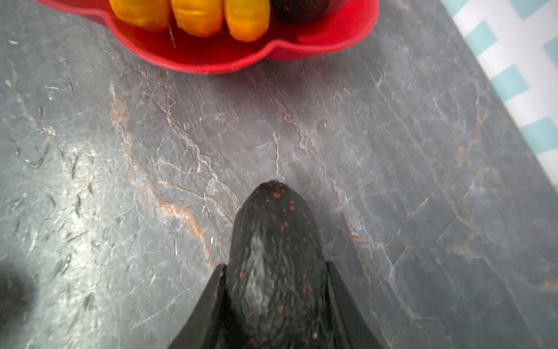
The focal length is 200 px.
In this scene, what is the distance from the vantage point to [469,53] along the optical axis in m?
0.203

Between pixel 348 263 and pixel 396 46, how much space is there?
0.195m

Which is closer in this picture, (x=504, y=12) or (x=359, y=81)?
(x=359, y=81)

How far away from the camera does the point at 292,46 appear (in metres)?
0.106

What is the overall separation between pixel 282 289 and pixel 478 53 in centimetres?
33.9

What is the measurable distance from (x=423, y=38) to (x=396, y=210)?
0.578 ft

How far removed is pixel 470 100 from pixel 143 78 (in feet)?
0.934

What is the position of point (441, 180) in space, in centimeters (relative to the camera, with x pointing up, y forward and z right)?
(-1.0, 15.3, 13.2)

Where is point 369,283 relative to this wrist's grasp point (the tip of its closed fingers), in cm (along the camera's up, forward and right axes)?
(-1.9, 2.9, 6.1)

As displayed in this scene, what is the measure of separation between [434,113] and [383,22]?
0.101 metres

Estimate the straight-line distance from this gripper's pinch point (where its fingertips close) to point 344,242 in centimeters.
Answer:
5.9

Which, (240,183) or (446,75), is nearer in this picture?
(240,183)

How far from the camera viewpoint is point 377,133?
158mm

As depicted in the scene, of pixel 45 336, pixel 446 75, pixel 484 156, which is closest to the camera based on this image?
pixel 45 336

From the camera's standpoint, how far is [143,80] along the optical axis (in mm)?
145

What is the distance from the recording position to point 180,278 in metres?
0.111

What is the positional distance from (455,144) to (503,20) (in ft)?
0.546

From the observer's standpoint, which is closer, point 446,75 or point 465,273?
point 465,273

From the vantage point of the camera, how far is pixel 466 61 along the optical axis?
19.9cm

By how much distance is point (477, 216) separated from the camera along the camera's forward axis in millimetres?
148

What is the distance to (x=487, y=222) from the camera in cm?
14.8

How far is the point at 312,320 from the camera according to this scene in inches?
2.48

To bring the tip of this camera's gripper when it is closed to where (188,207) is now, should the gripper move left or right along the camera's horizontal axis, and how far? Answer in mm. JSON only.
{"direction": "left", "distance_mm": 53}

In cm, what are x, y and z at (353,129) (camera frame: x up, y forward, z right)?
(2.8, 15.6, 6.4)

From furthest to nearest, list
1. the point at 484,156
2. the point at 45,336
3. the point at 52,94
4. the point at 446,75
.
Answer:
the point at 446,75
the point at 484,156
the point at 52,94
the point at 45,336

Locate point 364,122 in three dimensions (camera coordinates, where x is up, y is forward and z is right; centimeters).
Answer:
(3.4, 16.0, 7.3)

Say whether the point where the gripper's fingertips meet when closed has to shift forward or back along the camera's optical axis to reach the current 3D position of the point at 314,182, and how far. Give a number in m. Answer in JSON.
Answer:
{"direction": "forward", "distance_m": 0.045}
